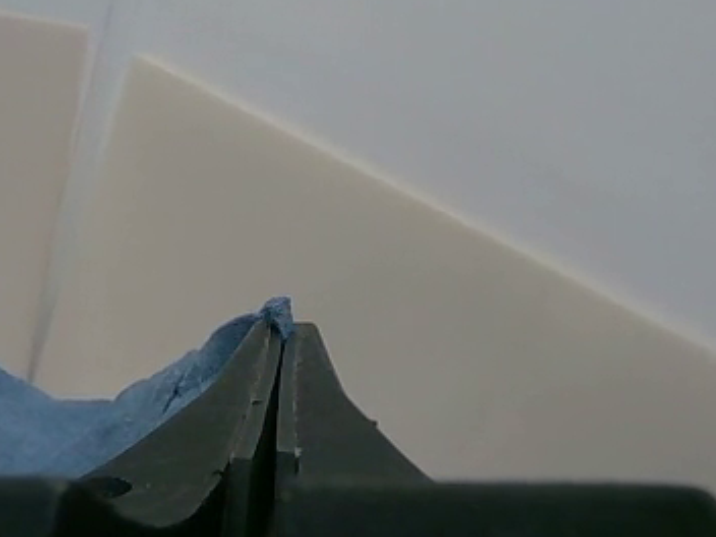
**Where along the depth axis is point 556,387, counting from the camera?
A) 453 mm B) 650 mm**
B

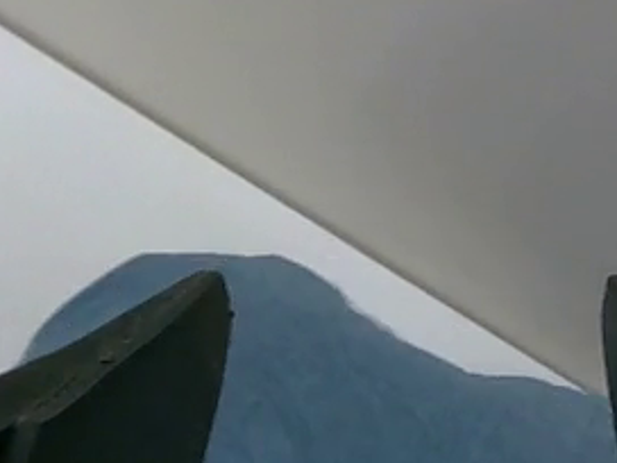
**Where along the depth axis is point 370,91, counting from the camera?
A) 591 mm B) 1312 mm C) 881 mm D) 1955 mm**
A

